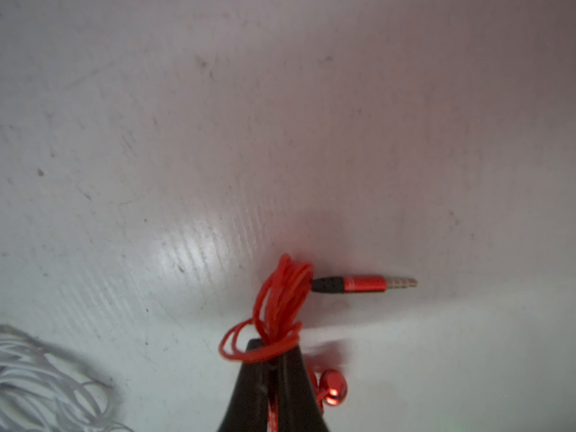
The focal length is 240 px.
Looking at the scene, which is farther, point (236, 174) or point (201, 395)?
point (201, 395)

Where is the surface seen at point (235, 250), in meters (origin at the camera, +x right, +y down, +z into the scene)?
(-0.021, 0.013, 0.096)

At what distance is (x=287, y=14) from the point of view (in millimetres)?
68

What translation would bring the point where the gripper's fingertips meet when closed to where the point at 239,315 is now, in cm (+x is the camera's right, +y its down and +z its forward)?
(-1.8, -0.9, 1.2)

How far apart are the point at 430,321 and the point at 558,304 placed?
5.1 cm

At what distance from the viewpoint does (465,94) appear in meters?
0.076

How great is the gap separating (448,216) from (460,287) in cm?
3.2

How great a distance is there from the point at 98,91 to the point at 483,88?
0.119 m

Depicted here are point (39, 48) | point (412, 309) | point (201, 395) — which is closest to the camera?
point (39, 48)

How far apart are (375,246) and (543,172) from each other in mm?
59

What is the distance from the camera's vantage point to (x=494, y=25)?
0.230 ft

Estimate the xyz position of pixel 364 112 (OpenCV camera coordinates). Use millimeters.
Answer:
(24, -31, 78)

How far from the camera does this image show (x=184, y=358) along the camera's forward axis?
117 millimetres

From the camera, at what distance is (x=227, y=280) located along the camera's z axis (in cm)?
10.1

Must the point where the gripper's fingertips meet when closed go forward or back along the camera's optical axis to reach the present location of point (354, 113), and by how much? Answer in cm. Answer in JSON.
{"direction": "back", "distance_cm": 1.7}

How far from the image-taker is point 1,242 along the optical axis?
9.3 cm

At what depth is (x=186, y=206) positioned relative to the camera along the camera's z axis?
8.8cm

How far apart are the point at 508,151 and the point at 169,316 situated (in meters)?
0.143

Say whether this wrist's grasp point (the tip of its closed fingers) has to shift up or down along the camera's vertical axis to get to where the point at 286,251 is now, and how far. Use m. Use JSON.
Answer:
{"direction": "up", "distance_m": 0.037}

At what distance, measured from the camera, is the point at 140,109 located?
7.6cm

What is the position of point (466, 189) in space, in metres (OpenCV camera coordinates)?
(0.062, -0.009, 0.087)

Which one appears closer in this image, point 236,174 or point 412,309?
point 236,174

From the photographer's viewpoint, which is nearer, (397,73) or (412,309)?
(397,73)

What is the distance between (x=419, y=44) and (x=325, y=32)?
0.027m

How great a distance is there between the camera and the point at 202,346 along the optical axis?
0.114 m

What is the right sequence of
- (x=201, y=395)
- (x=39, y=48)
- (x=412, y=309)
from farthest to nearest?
1. (x=201, y=395)
2. (x=412, y=309)
3. (x=39, y=48)

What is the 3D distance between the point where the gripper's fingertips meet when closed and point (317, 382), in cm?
3.8
